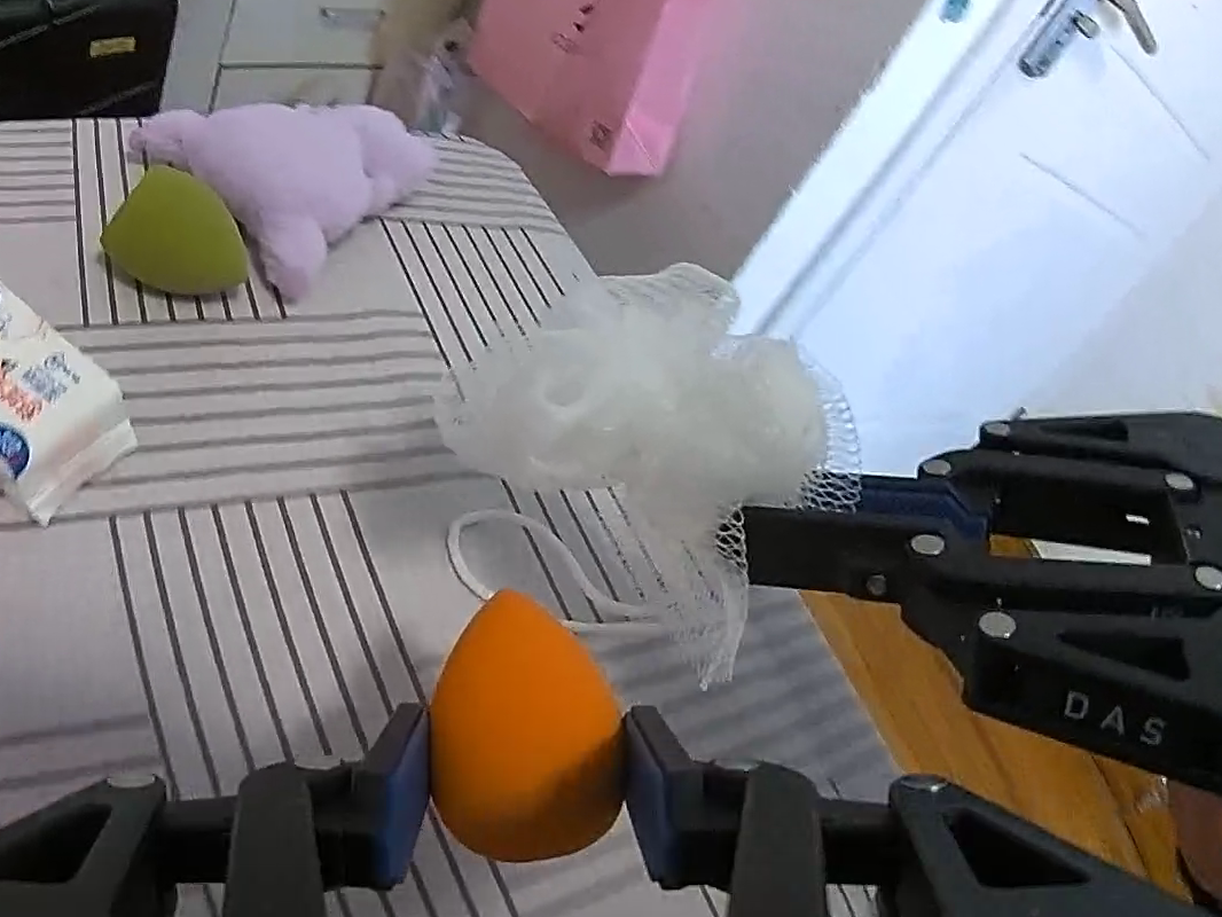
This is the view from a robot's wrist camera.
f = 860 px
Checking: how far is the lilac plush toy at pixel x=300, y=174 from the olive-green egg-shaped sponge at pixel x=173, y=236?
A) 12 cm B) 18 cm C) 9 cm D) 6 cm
D
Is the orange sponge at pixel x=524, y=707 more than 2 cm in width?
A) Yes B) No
A
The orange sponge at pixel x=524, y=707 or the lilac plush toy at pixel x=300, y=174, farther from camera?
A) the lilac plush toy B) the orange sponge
A
